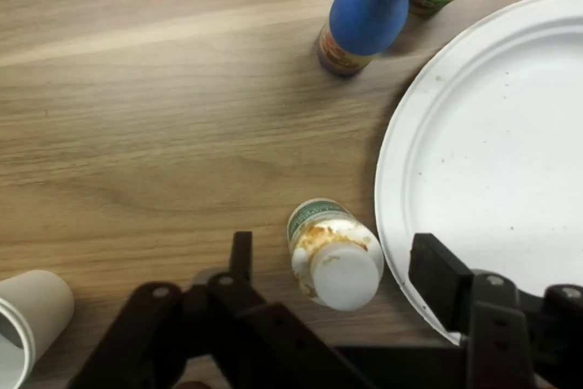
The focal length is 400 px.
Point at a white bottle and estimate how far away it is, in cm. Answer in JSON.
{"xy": [337, 256], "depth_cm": 15.7}
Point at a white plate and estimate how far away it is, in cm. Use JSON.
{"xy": [491, 180], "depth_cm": 24.5}
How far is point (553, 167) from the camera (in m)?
0.242
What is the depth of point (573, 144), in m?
0.240
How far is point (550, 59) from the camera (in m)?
0.231
